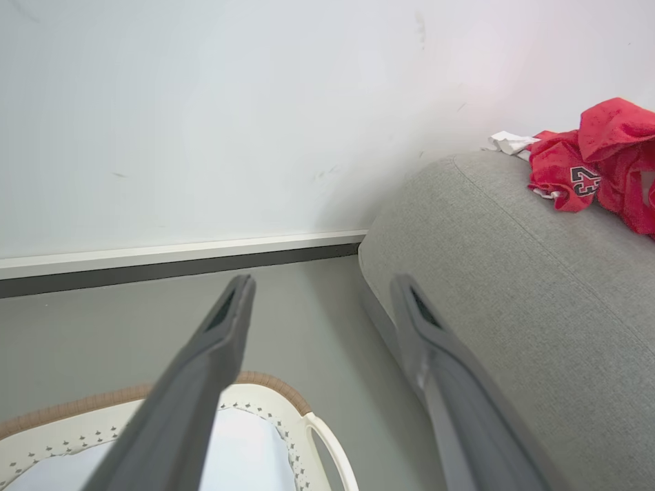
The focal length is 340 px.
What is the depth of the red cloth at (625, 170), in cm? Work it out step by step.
Physical size ≈ 10.9 cm
Opposite edges: (610, 210), (649, 111)
Size in pixels = √((649 - 610)² + (210 - 111)²) = 106 px
Distance from the camera = focal length × physical size / size in pixels = 340 × 10.9 / 106 = 35.0 cm
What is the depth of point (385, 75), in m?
0.465
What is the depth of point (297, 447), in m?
0.344
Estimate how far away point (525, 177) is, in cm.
42.3
